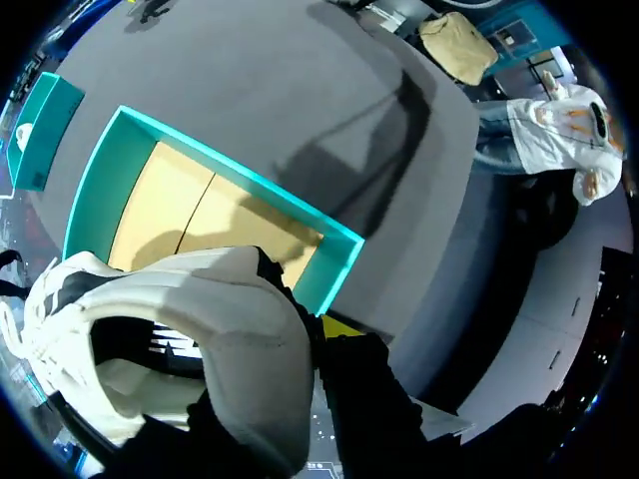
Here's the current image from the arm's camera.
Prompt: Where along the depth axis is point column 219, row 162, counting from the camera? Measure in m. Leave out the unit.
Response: 0.20

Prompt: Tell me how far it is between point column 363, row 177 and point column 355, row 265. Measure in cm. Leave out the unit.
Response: 16

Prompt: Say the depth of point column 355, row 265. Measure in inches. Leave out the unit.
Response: 15

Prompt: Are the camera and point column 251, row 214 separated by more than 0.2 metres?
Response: yes

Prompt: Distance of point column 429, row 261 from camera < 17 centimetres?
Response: no

